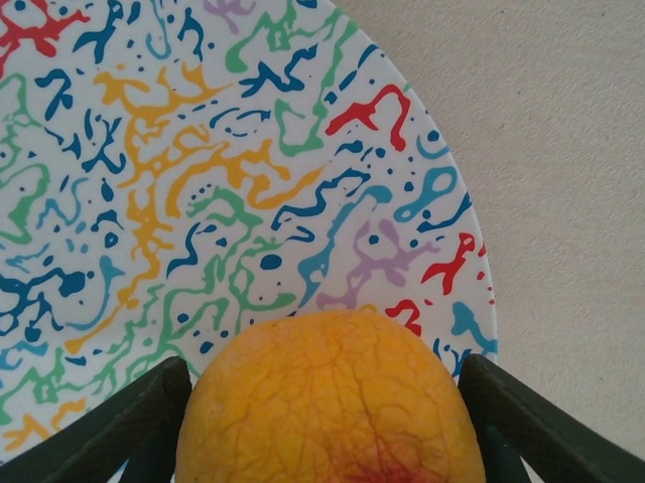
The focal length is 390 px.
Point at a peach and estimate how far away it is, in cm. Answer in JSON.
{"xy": [328, 403], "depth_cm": 7.0}
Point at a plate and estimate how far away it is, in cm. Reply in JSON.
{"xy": [151, 151], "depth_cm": 11.4}
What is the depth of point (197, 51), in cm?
11.4
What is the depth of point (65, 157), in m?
0.113
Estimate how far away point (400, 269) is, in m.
0.116
